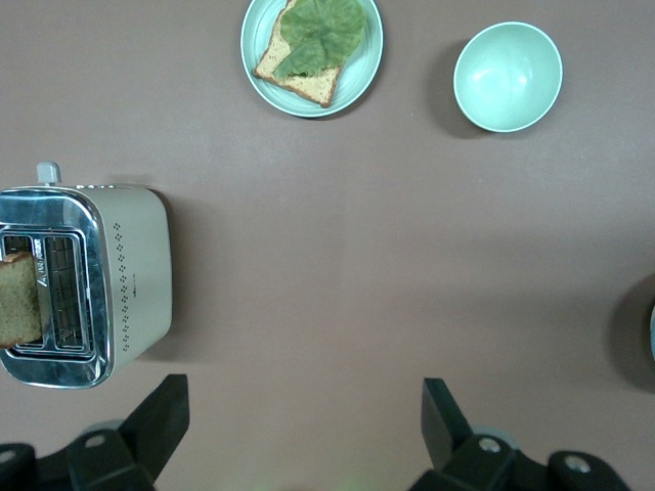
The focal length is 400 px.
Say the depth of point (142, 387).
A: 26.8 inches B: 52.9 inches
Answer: A
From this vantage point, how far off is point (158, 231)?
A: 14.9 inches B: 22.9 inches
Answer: B
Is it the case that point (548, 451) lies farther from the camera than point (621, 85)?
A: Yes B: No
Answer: A
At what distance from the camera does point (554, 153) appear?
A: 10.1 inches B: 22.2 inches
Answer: B
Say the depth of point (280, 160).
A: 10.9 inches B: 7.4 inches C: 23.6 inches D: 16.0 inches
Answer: C
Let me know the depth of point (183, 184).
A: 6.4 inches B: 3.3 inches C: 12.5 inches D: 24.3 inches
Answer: D
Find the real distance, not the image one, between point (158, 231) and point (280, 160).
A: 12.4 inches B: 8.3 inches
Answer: B
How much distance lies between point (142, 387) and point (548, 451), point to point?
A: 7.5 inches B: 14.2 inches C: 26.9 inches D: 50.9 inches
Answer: C
